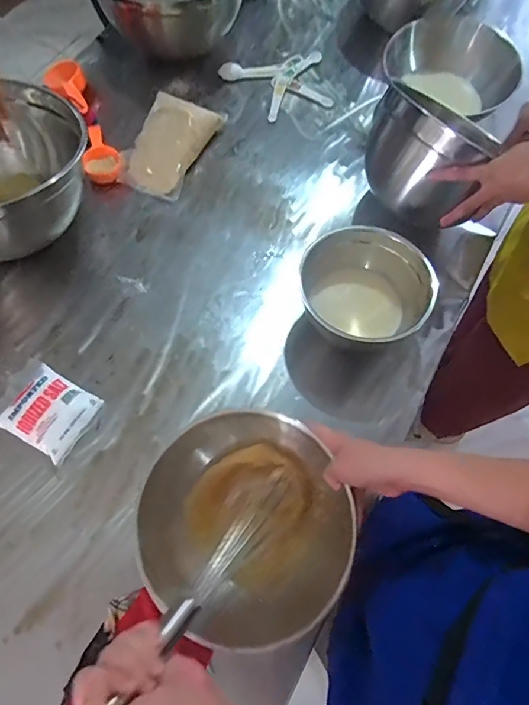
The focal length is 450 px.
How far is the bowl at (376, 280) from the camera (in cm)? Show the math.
Edges: (299, 284), (438, 284)
True size: about 20.8 cm
Size in the image = 438 - 299 = 139 px
Distance from the camera = focal length * true size / size in the image = 450 * 20.8 / 139 = 67.3 cm
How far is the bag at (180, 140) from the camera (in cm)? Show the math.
Edges: (193, 103), (142, 193)
True size: about 18.9 cm
Size in the image = sqrt((193 - 142)^2 + (193 - 103)^2) = 103 px
Distance from the camera = focal length * true size / size in the image = 450 * 18.9 / 103 = 82.6 cm
